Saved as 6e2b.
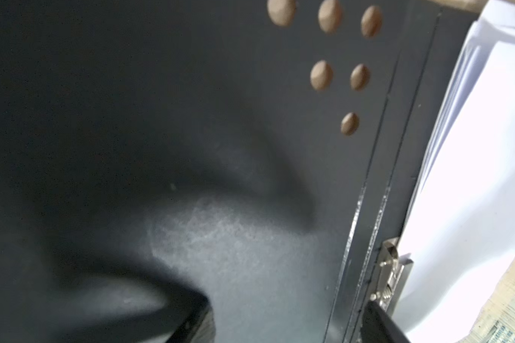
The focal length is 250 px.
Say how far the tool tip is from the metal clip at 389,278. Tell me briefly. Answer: I estimate 63 millimetres.
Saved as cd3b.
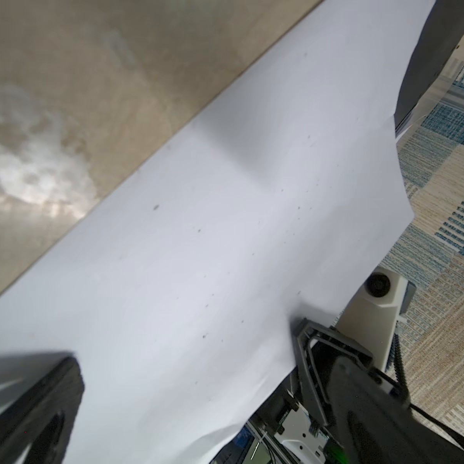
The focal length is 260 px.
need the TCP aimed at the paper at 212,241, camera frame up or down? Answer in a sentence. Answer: It has to go up to point at the paper at 212,241.
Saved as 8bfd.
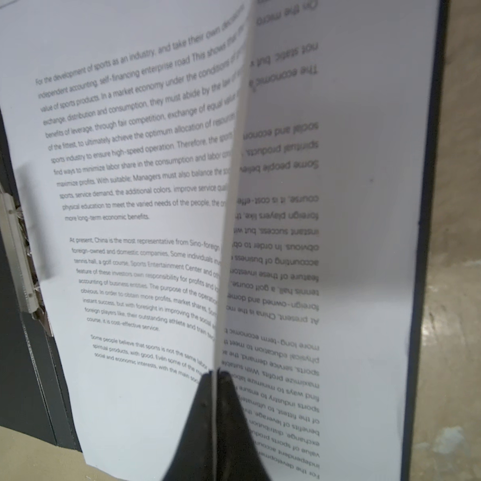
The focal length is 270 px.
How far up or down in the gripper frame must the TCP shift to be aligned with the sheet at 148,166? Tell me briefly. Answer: Target offset 55 millimetres up.
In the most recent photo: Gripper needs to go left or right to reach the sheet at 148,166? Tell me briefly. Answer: That's left.
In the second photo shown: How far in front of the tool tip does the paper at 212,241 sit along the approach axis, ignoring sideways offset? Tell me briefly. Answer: Estimated 21 millimetres.
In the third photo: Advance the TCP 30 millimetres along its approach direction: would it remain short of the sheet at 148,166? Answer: Yes
